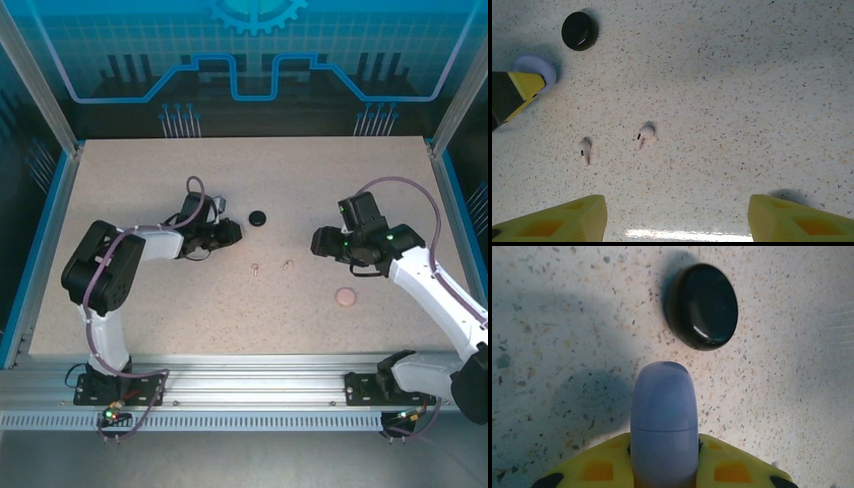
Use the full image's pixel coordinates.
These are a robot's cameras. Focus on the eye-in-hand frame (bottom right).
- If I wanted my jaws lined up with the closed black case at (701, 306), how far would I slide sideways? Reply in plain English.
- 1.8 cm to the right, more or less.
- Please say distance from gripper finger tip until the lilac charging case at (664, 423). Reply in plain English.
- roughly 3.0 cm
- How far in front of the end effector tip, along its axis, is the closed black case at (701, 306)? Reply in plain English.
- 5.5 cm in the pointing direction.
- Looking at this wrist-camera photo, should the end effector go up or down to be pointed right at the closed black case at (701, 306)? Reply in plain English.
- Up from the camera's view.
